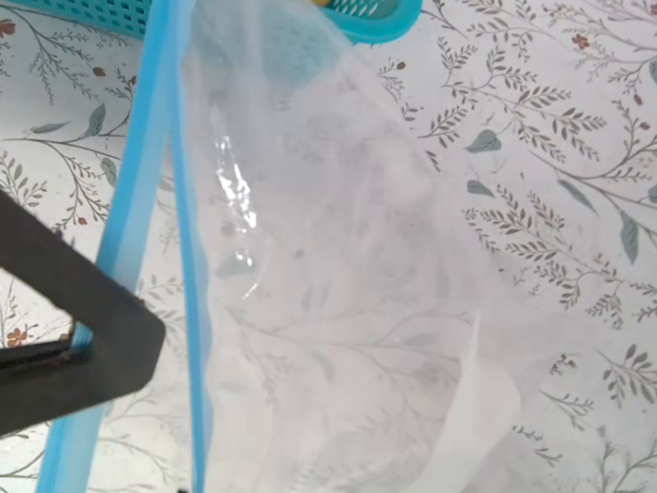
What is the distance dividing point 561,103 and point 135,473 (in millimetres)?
436

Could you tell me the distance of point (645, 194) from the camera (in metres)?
0.475

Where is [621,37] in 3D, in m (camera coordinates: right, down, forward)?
(0.246, -0.173, 0.520)

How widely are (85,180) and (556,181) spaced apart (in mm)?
370

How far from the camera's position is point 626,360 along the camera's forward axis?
0.423 meters

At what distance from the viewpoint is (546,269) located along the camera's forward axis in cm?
42.3

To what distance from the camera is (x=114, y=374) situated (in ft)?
0.307

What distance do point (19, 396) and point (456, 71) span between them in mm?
436

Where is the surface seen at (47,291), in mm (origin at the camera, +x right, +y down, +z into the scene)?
(-50, 8, 77)

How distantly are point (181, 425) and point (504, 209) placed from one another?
11.43 inches

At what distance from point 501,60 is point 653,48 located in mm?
149

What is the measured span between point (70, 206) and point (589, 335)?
38.8 centimetres

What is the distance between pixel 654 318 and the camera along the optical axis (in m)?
0.442

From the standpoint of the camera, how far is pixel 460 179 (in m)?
0.420

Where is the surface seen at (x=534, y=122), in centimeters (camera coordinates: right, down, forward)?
(15.8, -9.4, 46.0)

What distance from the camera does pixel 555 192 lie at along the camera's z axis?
0.447 m

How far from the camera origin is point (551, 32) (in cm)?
49.6

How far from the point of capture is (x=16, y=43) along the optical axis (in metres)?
0.324
